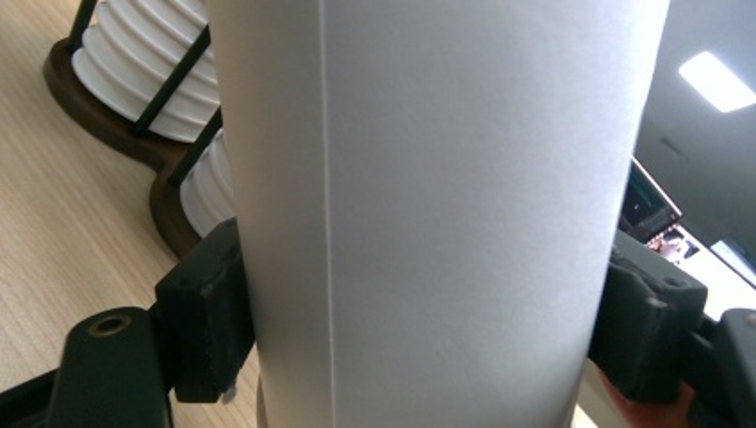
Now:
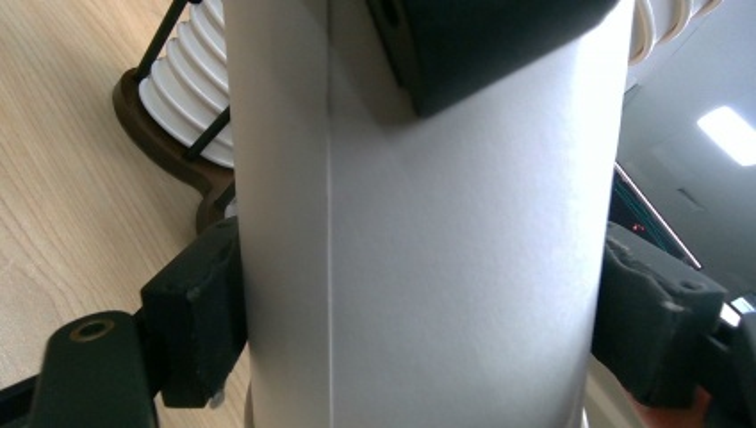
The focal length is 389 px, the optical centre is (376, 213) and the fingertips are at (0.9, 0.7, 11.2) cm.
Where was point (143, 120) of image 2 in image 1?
[79, 94]
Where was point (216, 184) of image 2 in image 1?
[169, 160]
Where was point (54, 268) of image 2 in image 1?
out of view
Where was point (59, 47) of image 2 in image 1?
out of view
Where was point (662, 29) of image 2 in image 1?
out of view
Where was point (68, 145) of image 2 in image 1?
out of view
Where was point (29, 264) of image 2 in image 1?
out of view
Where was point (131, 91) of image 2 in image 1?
[63, 64]
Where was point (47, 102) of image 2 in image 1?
out of view
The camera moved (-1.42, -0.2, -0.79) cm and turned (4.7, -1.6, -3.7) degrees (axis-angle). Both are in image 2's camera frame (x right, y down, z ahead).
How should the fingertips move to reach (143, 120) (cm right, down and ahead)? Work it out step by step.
Same point in image 1: (79, 94)
Lens distortion: small
With the camera's turn undone = (79, 94) rotated by (-4.7, 1.6, 3.7) degrees = (109, 112)
Shift in x = 109 - 143 = -34 px
Pixels from centre = 109 - 376 = -267 px
Depth = (focal length * move right - pixels from centre * move ahead) / shift = (389 * (-1.42) - (-267) * (-0.79)) / (-34) = (-552.38 - 210.93) / (-34) = -763.31 / (-34) = 22.5 cm
Right of the camera ≈ -13.7 cm
Down from the camera ≈ -5.4 cm
Offset = (right, down, depth) - fingertips = (-13.7, -5.4, 22.5) - (0.9, 0.7, 11.2) = (-14.6, -6.1, 11.3) cm
Is that point where the fingertips would close? no
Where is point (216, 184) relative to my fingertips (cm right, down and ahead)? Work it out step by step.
Same point in image 1: (169, 160)
Lens distortion: small
With the camera's turn undone = (169, 160) rotated by (-4.7, 1.6, 3.7) degrees = (187, 180)
Shift in x = 187 - 216 = -29 px
Pixels from centre = 187 - 376 = -189 px
Depth = (focal length * move right - pixels from centre * move ahead) / shift = (389 * (-1.42) - (-189) * (-0.79)) / (-29) = (-552.38 - 149.31) / (-29) = -701.69 / (-29) = 24.2 cm
Right of the camera = (x - centre x) * depth / focal length = (216 - 376) * 24.2 / 389 = -10.0 cm
Down from the camera = (y - centre y) * depth / focal length = (184 - 213) * 24.2 / 389 = -1.8 cm
Offset = (right, down, depth) - fingertips = (-10.0, -1.8, 24.2) - (0.9, 0.7, 11.2) = (-10.9, -2.5, 13.0) cm
Is that point where the fingertips would close? no
